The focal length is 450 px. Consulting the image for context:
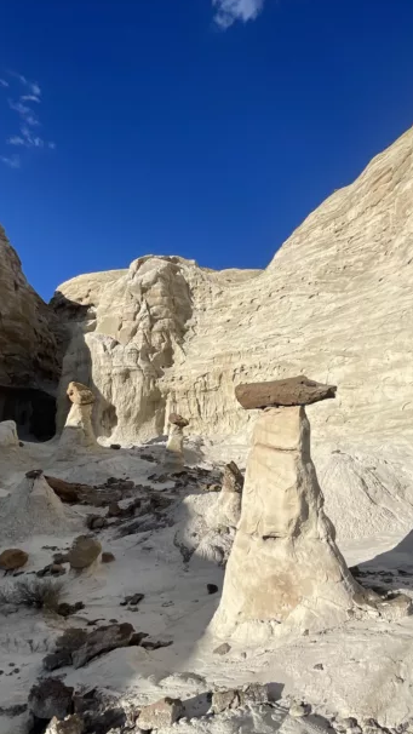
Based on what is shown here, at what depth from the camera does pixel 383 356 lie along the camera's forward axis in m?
14.1

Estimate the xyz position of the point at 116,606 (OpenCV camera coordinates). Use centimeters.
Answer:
(-107, 285, 518)

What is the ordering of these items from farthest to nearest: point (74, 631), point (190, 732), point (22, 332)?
point (22, 332) → point (74, 631) → point (190, 732)

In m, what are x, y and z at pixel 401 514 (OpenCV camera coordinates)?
(3.61, 2.72, 7.97)

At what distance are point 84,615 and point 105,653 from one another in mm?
1353

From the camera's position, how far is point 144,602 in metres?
5.25

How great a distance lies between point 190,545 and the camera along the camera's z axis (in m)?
6.79

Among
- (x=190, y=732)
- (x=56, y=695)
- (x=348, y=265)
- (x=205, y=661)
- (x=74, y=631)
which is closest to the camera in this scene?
(x=190, y=732)

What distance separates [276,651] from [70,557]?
12.5ft

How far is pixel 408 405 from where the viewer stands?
507 inches

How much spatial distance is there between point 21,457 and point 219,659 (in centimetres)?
1389

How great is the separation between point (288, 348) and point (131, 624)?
14.2m

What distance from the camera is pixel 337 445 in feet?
40.4

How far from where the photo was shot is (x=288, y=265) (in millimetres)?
21268

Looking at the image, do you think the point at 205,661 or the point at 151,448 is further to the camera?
the point at 151,448

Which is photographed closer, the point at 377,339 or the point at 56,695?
the point at 56,695

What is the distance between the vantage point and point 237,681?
3046mm

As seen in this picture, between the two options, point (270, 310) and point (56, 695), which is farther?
point (270, 310)

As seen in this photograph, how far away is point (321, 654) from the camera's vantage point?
120 inches

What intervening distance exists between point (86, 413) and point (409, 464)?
11.3m

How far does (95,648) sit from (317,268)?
18.1 metres

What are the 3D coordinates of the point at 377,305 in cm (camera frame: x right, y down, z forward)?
(593, -208, 1568)

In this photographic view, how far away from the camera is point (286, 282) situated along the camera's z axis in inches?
809
